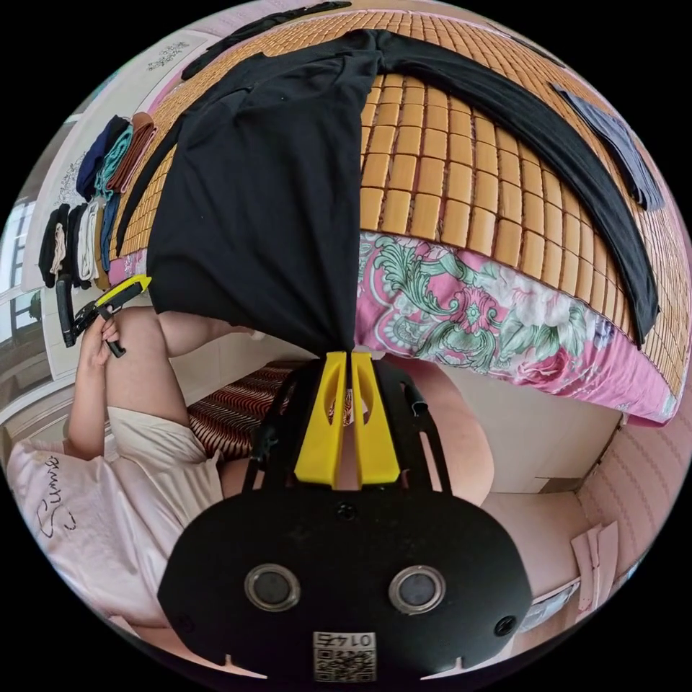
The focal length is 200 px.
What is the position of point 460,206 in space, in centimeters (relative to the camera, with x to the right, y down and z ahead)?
(9.5, -12.3, 12.8)

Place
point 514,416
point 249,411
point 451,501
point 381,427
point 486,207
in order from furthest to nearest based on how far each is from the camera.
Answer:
1. point 514,416
2. point 249,411
3. point 486,207
4. point 381,427
5. point 451,501

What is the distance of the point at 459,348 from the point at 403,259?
0.10 m

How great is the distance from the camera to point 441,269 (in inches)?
5.97

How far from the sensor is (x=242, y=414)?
1.351ft

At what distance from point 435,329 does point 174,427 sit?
0.48m

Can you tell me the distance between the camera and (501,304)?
144 mm

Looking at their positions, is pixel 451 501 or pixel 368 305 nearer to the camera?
pixel 451 501

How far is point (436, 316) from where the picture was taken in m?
0.17

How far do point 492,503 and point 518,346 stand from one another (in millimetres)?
1138

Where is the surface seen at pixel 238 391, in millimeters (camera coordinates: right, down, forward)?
(-309, 112, 518)

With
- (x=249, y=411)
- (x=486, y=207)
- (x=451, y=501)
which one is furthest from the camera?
(x=249, y=411)

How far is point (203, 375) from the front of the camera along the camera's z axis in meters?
1.11

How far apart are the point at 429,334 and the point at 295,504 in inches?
6.77

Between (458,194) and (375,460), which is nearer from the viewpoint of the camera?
(375,460)

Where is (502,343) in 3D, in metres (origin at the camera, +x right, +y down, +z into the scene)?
(0.143, -0.008, 0.155)

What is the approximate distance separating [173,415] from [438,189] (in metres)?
0.55

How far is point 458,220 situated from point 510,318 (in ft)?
0.32

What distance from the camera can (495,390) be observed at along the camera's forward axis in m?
0.65

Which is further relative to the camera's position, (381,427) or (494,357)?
(494,357)

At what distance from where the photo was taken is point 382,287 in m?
0.17

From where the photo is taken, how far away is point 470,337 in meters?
0.16

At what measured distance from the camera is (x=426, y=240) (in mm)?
148
